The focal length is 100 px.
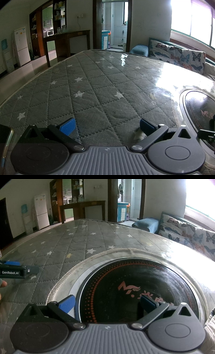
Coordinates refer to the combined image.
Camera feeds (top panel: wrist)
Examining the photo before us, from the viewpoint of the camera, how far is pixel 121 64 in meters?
0.373

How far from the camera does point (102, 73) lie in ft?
1.022

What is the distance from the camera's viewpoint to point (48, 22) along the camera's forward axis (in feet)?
9.494

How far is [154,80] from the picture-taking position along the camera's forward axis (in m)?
0.284

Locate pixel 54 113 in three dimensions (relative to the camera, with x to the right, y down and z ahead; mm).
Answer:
(-108, 37, 178)

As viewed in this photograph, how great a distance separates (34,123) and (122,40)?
4.036 m

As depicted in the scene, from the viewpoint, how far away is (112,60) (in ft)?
1.339

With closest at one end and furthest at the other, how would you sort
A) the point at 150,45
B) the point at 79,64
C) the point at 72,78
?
the point at 72,78
the point at 79,64
the point at 150,45

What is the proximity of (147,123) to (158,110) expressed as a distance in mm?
88

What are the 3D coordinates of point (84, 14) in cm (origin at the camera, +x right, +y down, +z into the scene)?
(-54.8, -187.3, 172.2)

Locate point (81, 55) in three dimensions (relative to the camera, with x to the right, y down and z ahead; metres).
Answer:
(-0.137, -0.202, 0.477)

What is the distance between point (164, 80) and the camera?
288 millimetres

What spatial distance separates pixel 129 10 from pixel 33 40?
147.03 inches

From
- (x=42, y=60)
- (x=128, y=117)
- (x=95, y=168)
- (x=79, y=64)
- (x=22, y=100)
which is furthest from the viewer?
(x=42, y=60)

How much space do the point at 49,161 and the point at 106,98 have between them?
17.8 cm

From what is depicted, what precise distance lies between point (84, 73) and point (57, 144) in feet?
0.907

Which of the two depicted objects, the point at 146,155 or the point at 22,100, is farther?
the point at 22,100

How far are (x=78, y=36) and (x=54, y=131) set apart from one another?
2.481m

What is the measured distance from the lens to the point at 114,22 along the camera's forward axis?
329.4cm

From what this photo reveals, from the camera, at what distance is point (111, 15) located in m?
3.089

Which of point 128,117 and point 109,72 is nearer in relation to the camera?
point 128,117

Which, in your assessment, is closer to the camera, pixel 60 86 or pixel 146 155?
pixel 146 155

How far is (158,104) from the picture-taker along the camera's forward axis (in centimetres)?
20.1
